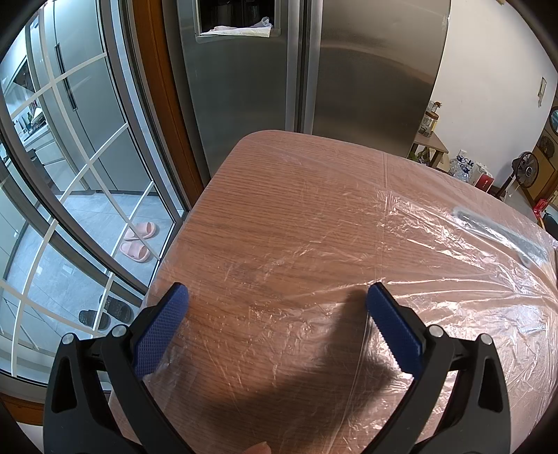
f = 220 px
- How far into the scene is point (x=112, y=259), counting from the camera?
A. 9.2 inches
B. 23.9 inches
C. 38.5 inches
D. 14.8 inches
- B
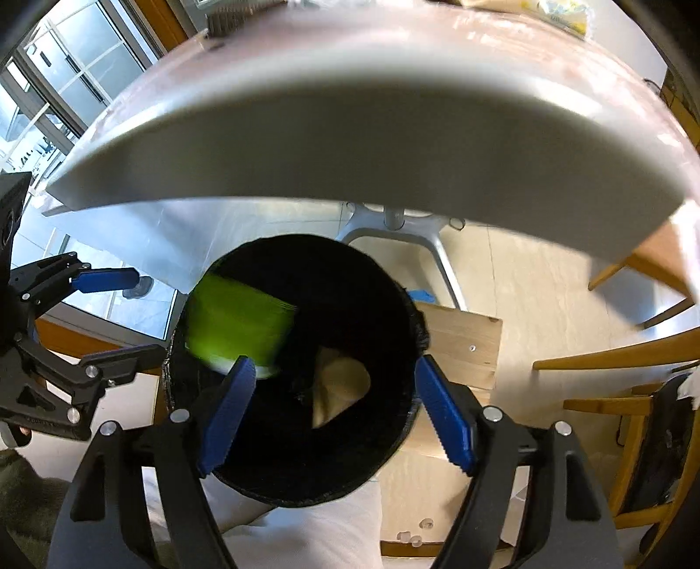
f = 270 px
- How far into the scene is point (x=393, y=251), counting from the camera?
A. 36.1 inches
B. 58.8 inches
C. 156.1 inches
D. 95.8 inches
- A
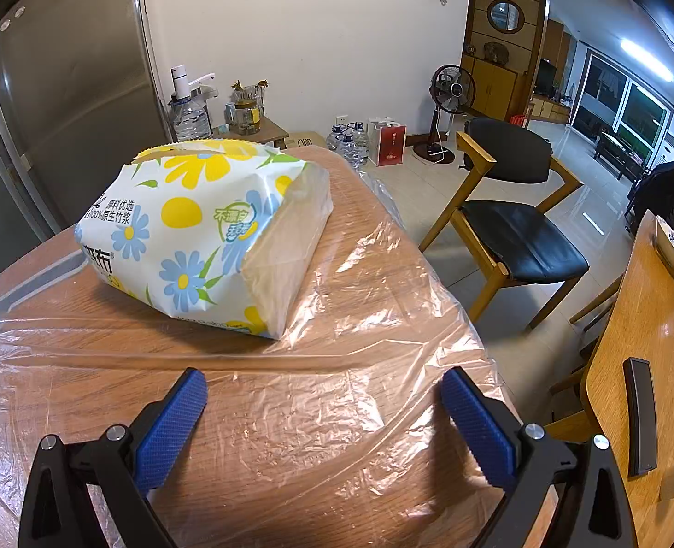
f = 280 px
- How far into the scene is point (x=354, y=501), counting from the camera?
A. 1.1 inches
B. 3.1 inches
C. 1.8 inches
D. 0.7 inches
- B
